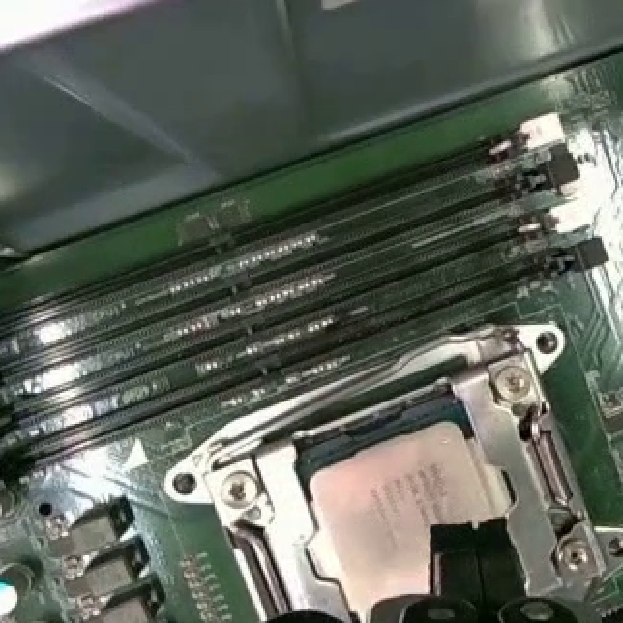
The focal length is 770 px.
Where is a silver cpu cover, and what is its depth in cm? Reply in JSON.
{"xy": [329, 502], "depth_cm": 17.9}
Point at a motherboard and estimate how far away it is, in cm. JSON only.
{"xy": [583, 308], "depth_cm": 19.5}
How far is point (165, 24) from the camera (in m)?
0.07
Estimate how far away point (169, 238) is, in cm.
18.1
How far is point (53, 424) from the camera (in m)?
0.18
